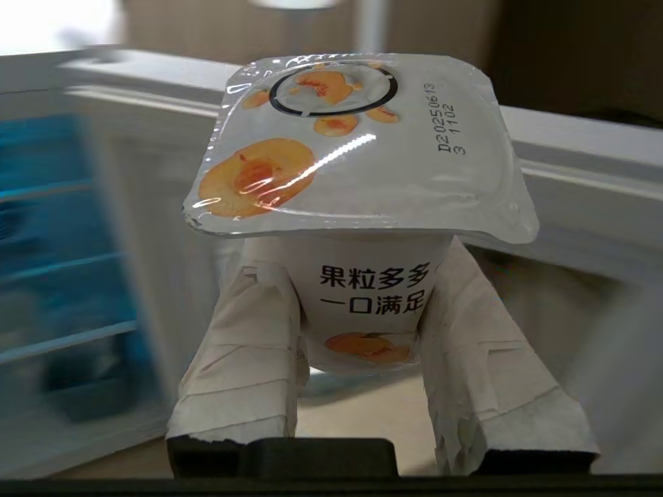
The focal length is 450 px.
Input: depth from camera for the spot at x=5, y=450
(in cm) Reply in plain English.
Output: The camera sees the spot at x=5, y=450 at a depth of 47.3 cm.
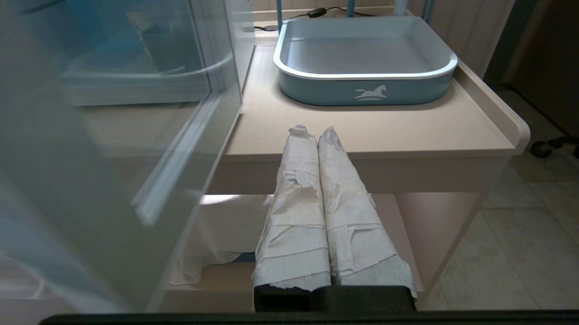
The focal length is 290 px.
Input: depth from camera for the blue tray at pixel x=366, y=85
(in cm) Reply in plain English.
Output: The camera sees the blue tray at pixel x=366, y=85 at a depth of 51.0 cm.
